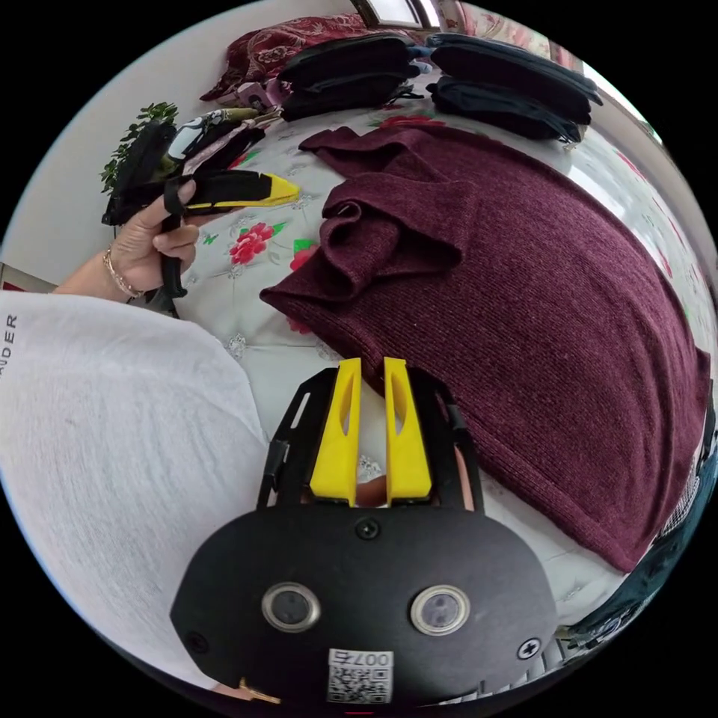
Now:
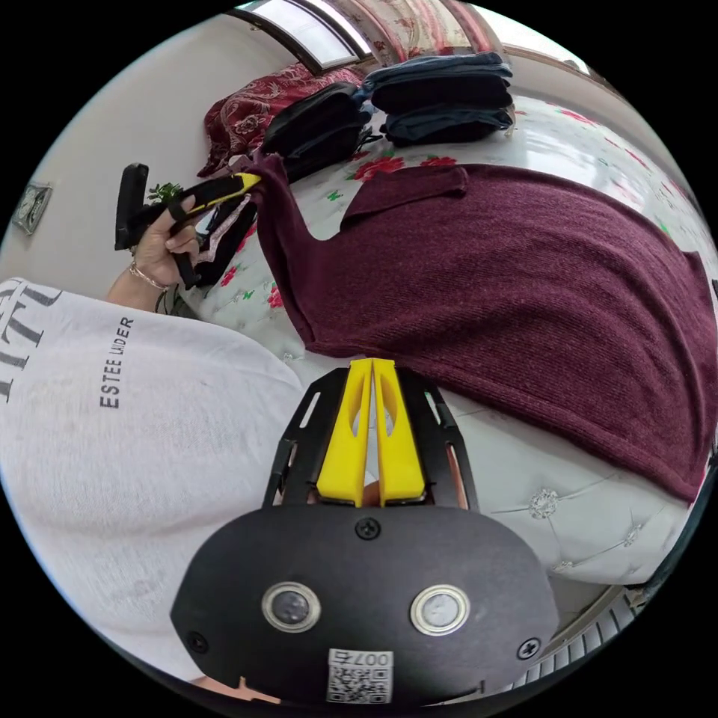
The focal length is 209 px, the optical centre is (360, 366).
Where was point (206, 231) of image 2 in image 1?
[182, 155]
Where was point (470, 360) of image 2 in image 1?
[489, 416]
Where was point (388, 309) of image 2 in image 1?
[397, 312]
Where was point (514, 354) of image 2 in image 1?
[539, 420]
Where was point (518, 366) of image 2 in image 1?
[539, 437]
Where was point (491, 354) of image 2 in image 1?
[514, 414]
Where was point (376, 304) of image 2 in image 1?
[380, 298]
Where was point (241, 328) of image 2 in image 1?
[193, 283]
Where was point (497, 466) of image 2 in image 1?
hidden
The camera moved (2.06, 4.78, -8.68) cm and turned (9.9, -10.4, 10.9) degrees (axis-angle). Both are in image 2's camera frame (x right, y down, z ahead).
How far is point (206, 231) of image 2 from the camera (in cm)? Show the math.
Same point in image 1: (182, 155)
Lens distortion: too large to triangulate
Estimated depth ≈ 44.7 cm
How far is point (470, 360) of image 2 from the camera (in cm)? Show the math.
Same point in image 1: (489, 416)
Lens distortion: too large to triangulate
Estimated depth ≈ 20.7 cm
